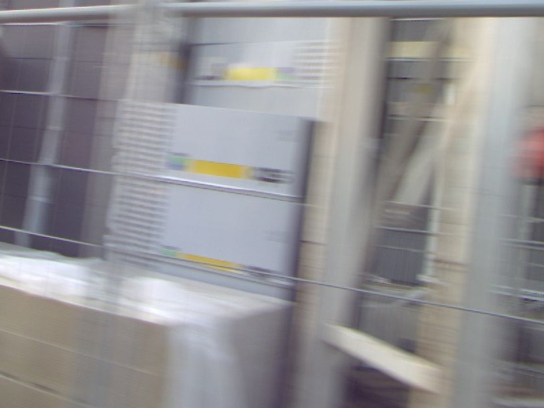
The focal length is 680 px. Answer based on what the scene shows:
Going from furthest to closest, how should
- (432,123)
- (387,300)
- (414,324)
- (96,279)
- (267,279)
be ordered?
(414,324) > (387,300) > (432,123) > (267,279) > (96,279)

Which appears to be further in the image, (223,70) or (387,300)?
(387,300)

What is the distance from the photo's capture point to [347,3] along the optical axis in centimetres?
139

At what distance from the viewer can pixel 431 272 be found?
875 cm

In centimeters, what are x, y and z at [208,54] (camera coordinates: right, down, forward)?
(-37, -84, 395)

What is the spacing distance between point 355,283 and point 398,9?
189 centimetres

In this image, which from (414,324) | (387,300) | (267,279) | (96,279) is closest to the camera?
(96,279)

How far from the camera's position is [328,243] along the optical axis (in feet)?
10.3

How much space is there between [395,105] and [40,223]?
2.11 meters

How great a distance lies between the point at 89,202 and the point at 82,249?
261 mm

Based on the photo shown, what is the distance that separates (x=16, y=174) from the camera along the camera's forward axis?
13.1ft

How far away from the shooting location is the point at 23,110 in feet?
12.8

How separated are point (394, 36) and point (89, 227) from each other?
1.91 metres

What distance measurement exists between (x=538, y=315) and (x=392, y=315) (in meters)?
6.23

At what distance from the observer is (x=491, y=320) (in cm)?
224

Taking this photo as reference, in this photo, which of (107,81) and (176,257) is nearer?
(176,257)

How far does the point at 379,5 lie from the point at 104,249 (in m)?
2.73

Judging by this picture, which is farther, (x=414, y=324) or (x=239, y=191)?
(x=414, y=324)

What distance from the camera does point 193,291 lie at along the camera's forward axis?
336 cm

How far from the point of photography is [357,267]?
3.14 metres

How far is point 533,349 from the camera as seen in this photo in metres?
2.64

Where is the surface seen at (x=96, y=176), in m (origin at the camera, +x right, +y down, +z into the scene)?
(-1.00, -0.15, 3.78)

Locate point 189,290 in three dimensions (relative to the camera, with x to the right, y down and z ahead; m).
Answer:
(-0.41, 0.41, 3.35)
